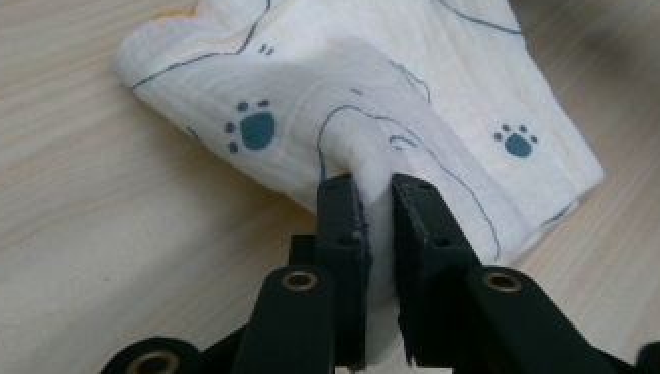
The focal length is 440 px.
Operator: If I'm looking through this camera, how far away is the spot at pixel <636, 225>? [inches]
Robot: Looking through the camera, the spot at pixel <636, 225> is about 7.5 in away.
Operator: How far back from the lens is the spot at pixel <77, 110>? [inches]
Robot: The camera is separated from the spot at pixel <77, 110> by 6.1 in.
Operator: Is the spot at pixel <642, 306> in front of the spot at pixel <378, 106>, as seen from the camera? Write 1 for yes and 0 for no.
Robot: 0
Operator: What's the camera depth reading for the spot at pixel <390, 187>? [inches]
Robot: Measured from the camera, the spot at pixel <390, 187> is 4.3 in away.
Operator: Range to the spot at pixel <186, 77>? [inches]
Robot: Along the camera's viewing axis, the spot at pixel <186, 77> is 5.4 in out.
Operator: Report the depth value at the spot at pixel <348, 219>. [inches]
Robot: The range from the camera to the spot at pixel <348, 219> is 3.5 in.
